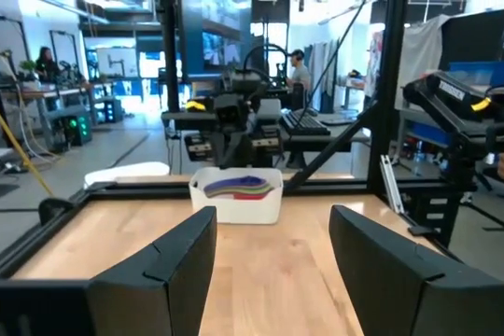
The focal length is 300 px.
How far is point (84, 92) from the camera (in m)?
5.065
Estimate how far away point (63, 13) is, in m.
5.162
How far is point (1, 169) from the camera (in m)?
3.473
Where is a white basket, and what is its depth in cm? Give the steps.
Position in the image: (238, 211)
Edge pixels: (190, 195), (281, 196)
Size in the image = √((281 − 190)² + (196 − 195)²) = 91 px
Actual size ≈ 18.8 cm
Depth = focal length × actual size ÷ size in the image = 300 × 18.8 ÷ 91 = 62.0 cm
